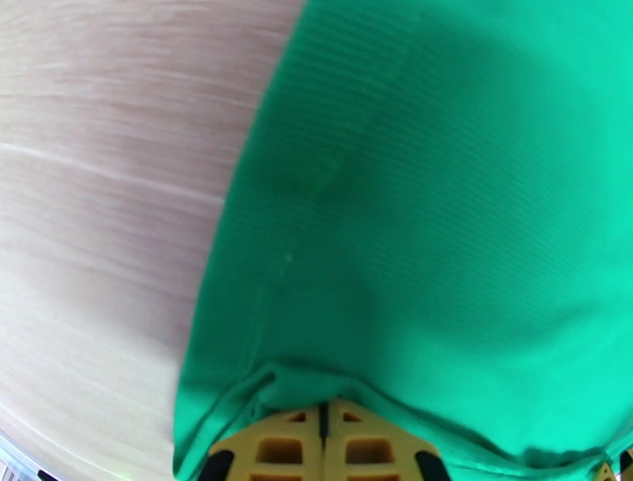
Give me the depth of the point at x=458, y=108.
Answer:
approximately 60 millimeters
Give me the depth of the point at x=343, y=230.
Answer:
approximately 71 millimeters
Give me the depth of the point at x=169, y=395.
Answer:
approximately 93 millimeters
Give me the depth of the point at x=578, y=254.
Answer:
approximately 76 millimeters
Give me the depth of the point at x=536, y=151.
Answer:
approximately 64 millimeters
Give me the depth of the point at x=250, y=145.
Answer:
approximately 63 millimeters
